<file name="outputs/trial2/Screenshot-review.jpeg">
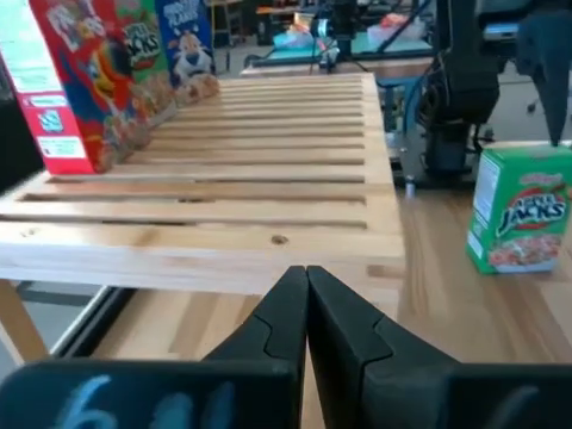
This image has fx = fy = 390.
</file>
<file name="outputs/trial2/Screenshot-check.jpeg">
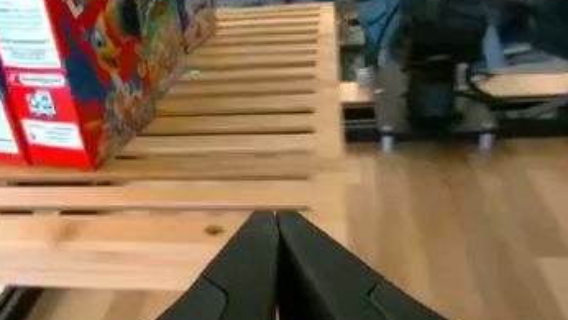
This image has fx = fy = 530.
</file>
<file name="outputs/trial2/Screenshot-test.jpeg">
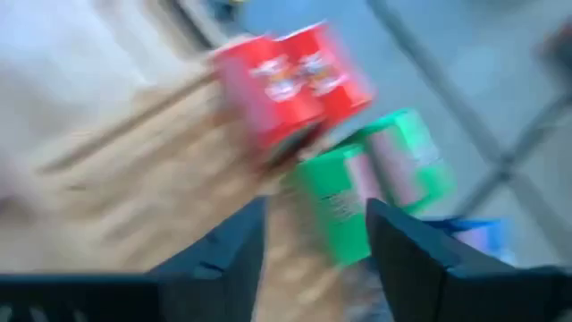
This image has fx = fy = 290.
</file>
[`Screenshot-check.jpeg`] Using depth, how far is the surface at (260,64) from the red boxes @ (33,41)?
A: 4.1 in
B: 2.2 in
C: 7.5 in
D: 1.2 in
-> C: 7.5 in
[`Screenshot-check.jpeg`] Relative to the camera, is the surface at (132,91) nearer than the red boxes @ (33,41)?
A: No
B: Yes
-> A: No
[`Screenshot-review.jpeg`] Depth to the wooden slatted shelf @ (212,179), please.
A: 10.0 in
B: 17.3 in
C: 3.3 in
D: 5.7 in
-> A: 10.0 in
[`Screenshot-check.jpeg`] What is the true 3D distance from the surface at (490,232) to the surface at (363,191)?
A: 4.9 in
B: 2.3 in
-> A: 4.9 in
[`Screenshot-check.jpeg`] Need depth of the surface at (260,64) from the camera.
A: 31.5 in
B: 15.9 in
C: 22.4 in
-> B: 15.9 in
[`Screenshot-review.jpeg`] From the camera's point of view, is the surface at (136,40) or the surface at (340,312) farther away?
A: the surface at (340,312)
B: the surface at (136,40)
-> B: the surface at (136,40)
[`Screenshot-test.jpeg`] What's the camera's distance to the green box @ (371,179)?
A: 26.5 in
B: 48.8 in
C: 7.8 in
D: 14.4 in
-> C: 7.8 in
